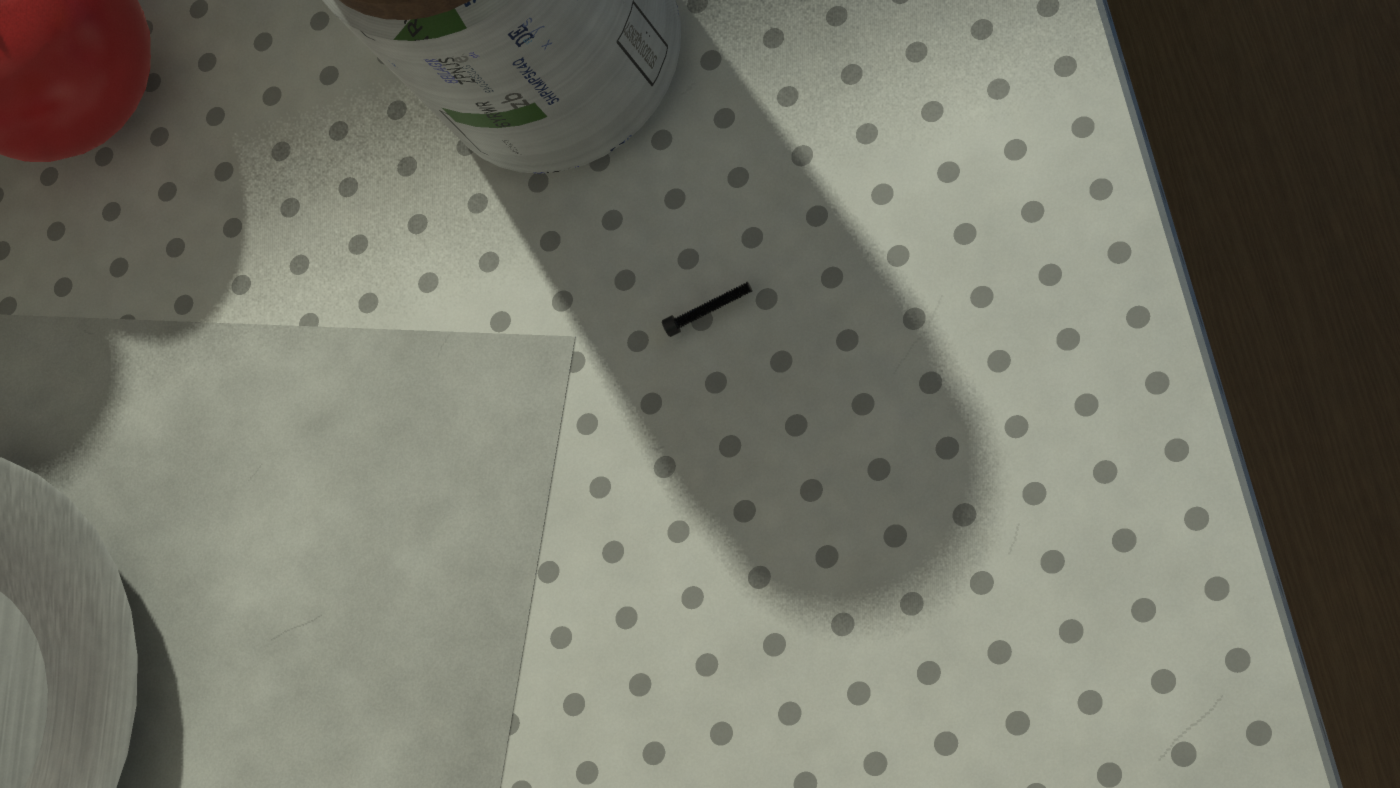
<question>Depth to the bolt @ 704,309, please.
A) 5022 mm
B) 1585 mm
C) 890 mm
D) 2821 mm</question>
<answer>C)</answer>
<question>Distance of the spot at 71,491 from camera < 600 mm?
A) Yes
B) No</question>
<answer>B)</answer>
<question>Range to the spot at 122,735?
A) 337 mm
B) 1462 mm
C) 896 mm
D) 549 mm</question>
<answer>C)</answer>
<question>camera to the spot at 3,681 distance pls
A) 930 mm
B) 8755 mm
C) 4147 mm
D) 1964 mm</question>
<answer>A)</answer>
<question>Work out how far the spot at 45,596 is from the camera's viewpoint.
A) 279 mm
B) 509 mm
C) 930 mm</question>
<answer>C)</answer>
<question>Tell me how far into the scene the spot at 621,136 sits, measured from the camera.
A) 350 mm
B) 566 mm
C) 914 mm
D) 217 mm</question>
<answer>C)</answer>
